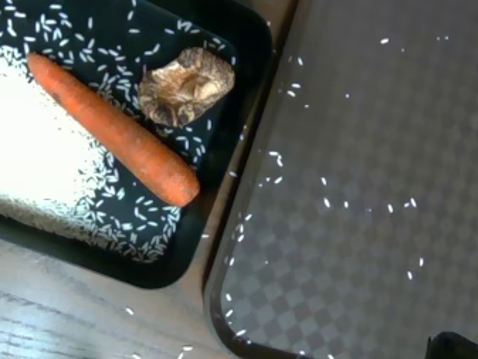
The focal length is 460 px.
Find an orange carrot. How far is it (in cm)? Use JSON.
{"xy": [158, 166], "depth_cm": 28.9}
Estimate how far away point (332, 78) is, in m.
0.342
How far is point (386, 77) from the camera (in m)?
0.351
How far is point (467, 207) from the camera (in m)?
0.368
